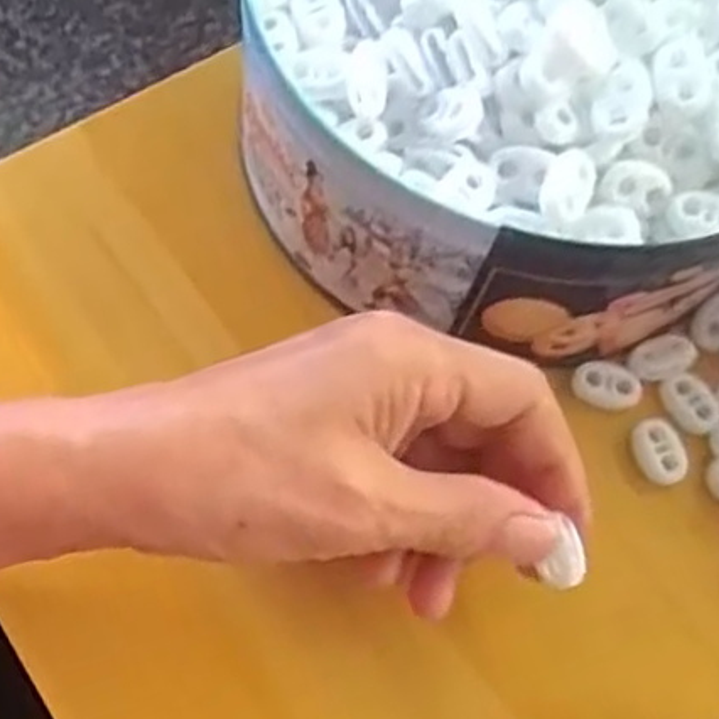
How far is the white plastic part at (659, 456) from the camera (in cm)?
35.4
